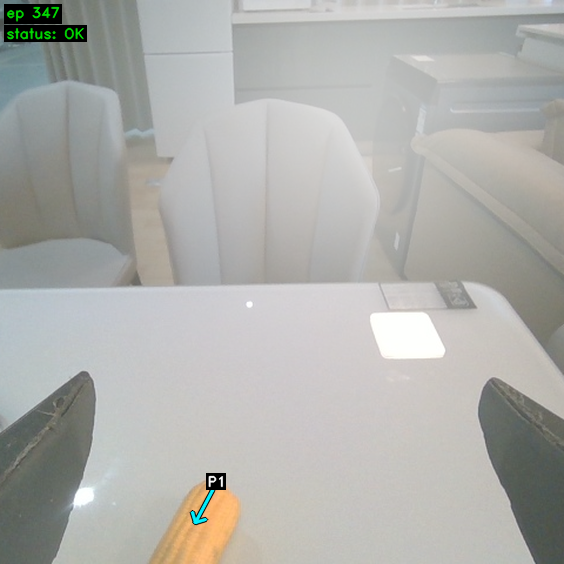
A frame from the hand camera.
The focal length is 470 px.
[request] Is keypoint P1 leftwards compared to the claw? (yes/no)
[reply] yes
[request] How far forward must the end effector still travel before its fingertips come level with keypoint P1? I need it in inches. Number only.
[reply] 6.0
